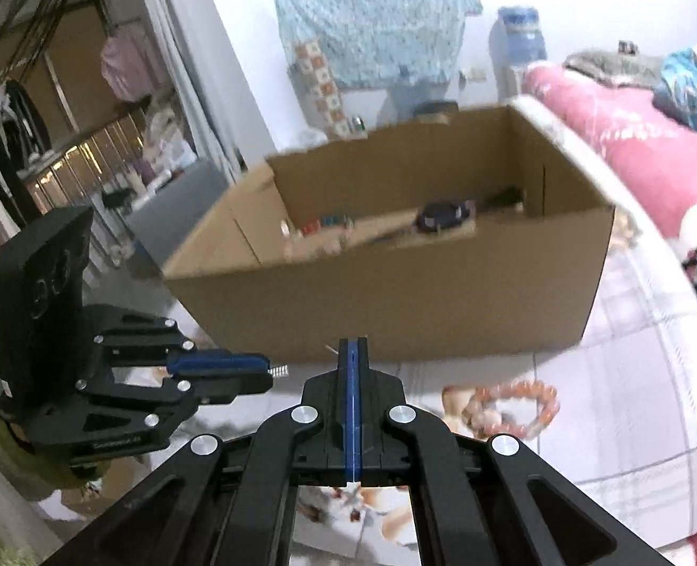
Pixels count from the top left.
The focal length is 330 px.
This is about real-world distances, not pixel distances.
* **point (258, 259) / point (602, 236) distance:** 31.7 centimetres
* **point (566, 54) / point (570, 332) distance:** 212.2 centimetres
* **point (200, 12) / point (316, 475) distance:** 210.4 centimetres
